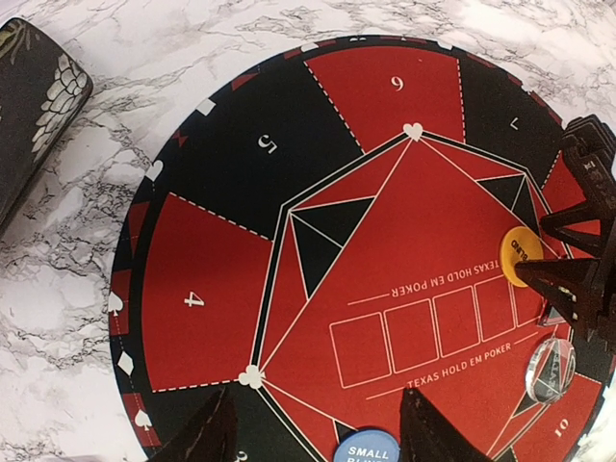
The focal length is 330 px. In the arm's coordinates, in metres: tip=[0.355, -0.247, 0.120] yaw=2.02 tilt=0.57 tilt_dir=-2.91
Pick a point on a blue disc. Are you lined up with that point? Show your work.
Blue disc: pixel (369, 445)
Where the gripper would land: (294, 342)
Gap right in the image ≈ 0.049 m
Gap up in the image ≈ -0.079 m
Image right, in the arm's axes = (cos(yaw), sin(yaw)) = (cos(2.02), sin(2.02)) = (-0.434, 0.901)
Image up, in the arm's axes = (-sin(yaw), cos(yaw)) = (-0.901, -0.434)
Move = gap right × image right + gap up × image up = 0.049 × (-0.434, 0.901) + (-0.079) × (-0.901, -0.434) = (0.050, 0.078) m
New position = tip + move = (0.355, -0.247) + (0.050, 0.078) = (0.405, -0.169) m
Distance to move = √(0.050² + 0.078²) = 0.093 m
Lined up (within 0.02 m)? 0.093 ≥ 0.02, so no
